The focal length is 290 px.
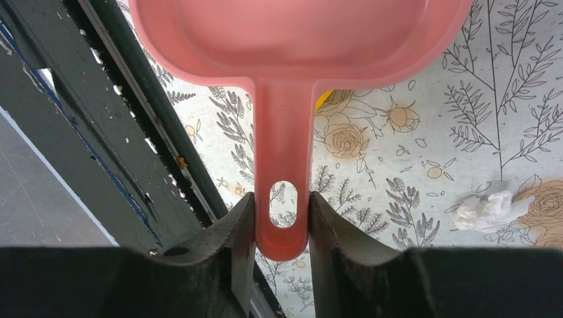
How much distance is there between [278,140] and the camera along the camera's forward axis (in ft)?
0.409

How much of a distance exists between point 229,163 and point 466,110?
0.165m

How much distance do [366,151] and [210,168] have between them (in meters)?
0.123

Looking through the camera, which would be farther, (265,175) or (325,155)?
(325,155)

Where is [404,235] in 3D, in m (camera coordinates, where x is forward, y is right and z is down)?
(0.229, 0.096, 0.059)

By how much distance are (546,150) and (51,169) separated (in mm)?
396

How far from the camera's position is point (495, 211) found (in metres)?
0.185

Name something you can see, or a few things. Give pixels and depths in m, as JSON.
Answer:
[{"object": "pan", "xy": [299, 34], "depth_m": 0.135}]

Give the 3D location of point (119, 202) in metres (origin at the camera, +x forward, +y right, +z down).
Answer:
(0.277, -0.160, 0.039)

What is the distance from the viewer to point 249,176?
0.230 meters

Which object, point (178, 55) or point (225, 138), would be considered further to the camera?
point (225, 138)

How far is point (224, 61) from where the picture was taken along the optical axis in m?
0.136

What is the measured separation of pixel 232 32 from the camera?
0.449 feet

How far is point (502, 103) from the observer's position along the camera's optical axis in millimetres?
162

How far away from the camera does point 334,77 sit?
117mm

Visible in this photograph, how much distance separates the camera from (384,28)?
0.426 feet

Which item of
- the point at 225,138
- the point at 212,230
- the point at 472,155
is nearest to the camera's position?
the point at 212,230

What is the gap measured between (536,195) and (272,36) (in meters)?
0.197
